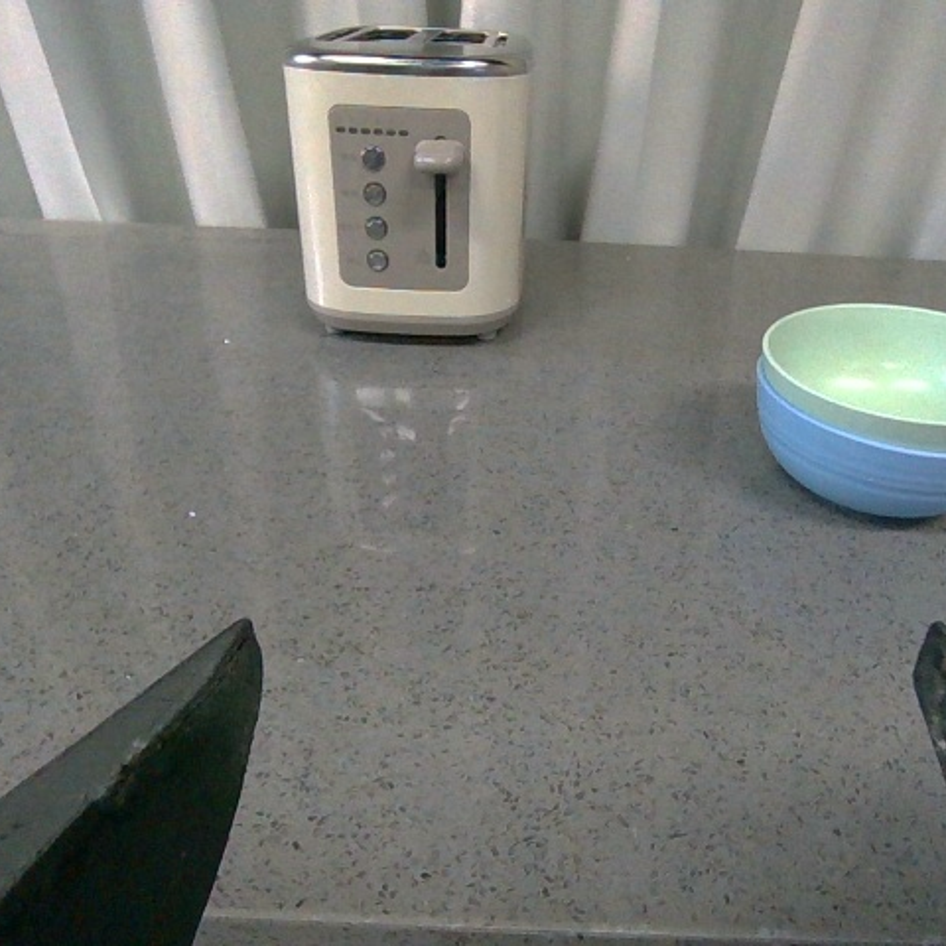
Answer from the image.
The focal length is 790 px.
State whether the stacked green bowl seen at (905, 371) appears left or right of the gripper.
Right, no doubt.
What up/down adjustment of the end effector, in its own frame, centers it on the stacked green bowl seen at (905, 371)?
You'd move 96 mm down.
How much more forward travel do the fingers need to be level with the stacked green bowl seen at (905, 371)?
It's 337 mm.
